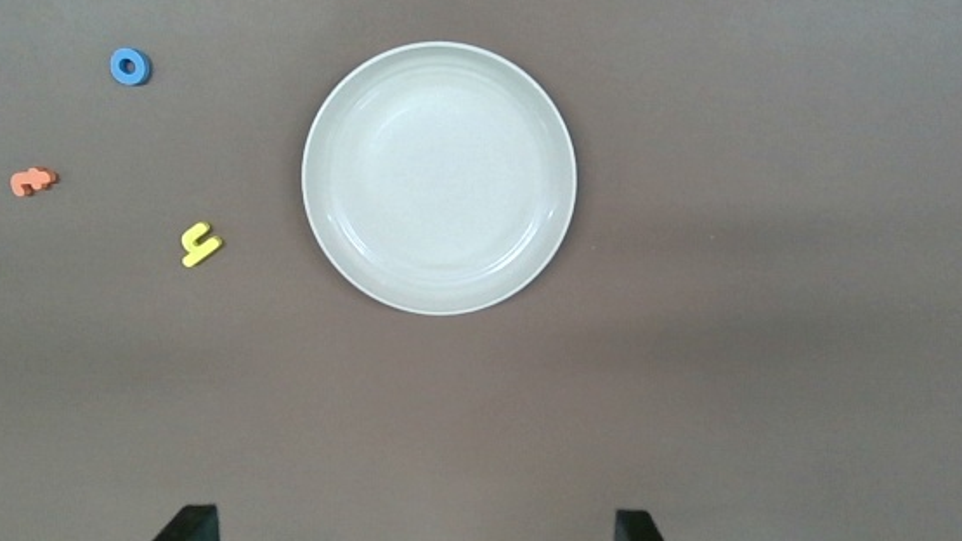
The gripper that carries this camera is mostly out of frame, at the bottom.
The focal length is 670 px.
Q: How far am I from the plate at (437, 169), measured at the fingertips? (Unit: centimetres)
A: Approximately 36.7 centimetres.
